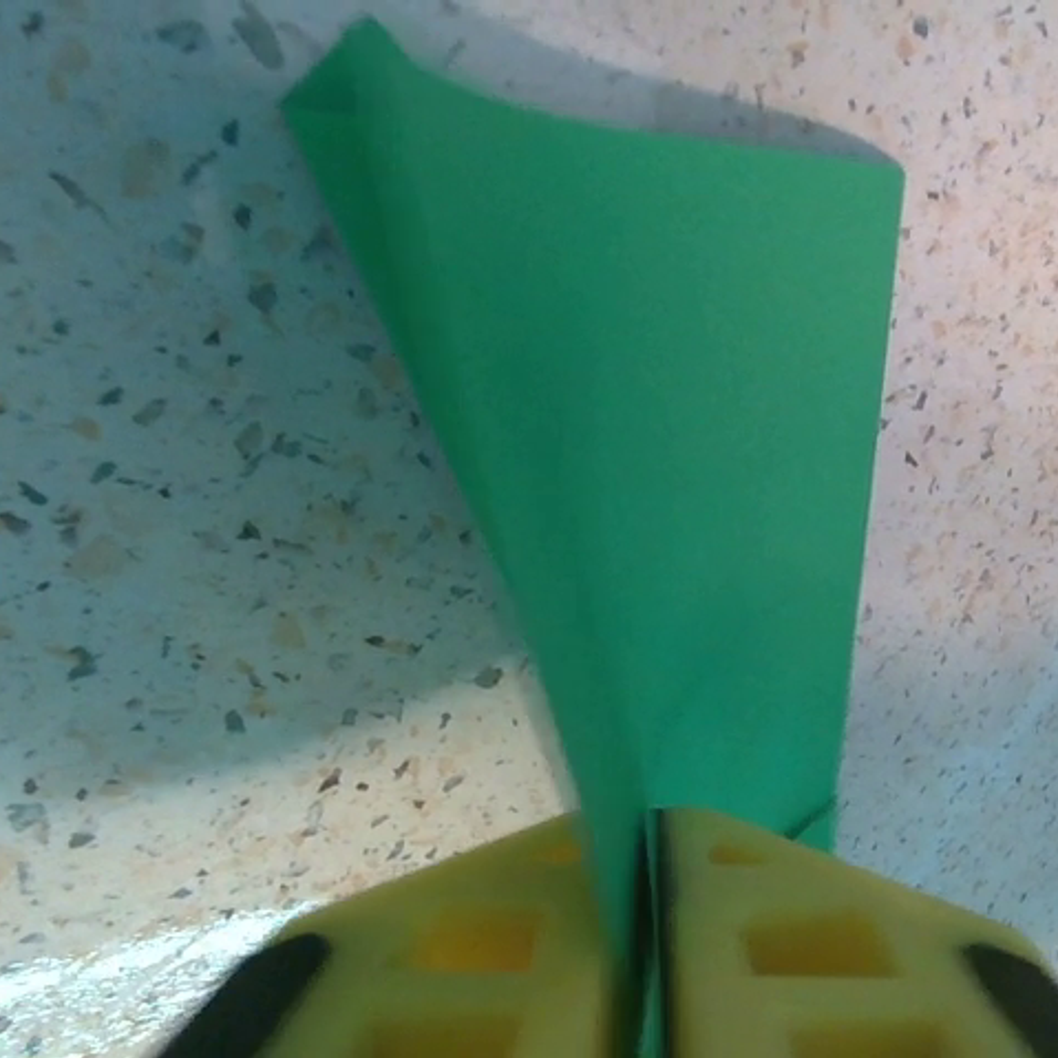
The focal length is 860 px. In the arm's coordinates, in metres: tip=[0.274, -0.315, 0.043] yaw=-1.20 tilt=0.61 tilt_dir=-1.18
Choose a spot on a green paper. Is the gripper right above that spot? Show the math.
Green paper: at (637, 321)
Spot straight below the gripper: (513, 697)
Error right in the image ≈ 0.018 m
Error up in the image ≈ 0.049 m
Image right, in the arm's axes = (cos(yaw), sin(yaw)) = (cos(-1.20), sin(-1.20)) = (0.362, -0.932)
Image up, in the arm's axes = (-sin(yaw), cos(yaw)) = (0.932, 0.362)
Move = error right · image right + error up · image up = 0.018 · (0.362, -0.932) + 0.049 · (0.932, 0.362) = (0.052, 0.001) m
Goal = tip + move = (0.274, -0.315) + (0.052, 0.001) = (0.326, -0.314) m
Distance to move = √(0.052² + 0.001²) = 0.052 m
Lined up (within 0.02 m)? 0.052 ≥ 0.02, so no
